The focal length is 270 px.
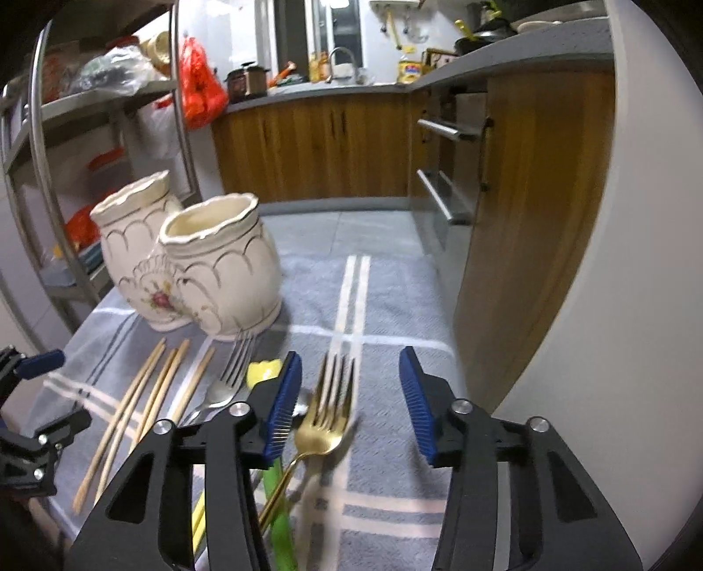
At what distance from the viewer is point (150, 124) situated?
65.6cm

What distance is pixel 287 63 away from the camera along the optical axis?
59.95 inches

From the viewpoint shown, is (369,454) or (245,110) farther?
(245,110)

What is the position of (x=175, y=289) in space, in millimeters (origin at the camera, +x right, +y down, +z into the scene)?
(-129, 0, 167)

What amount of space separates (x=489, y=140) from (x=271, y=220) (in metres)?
1.466

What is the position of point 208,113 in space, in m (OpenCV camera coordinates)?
(-0.768, -0.940, 1.063)

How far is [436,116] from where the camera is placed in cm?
75.0

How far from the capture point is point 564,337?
125 mm

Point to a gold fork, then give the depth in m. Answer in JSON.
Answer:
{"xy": [325, 409], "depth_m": 0.142}

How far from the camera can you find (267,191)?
5.181 feet

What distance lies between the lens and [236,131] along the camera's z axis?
1.313 m

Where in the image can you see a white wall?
(637, 264)

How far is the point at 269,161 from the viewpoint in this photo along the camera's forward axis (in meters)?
1.450

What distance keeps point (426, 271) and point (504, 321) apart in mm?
246

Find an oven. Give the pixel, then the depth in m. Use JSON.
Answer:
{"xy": [444, 176], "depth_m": 0.749}

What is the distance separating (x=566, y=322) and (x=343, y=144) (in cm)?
152.4

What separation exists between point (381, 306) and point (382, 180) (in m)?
1.455

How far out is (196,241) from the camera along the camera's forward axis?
14.5 centimetres

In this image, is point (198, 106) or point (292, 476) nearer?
point (292, 476)

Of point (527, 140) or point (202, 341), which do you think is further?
point (527, 140)
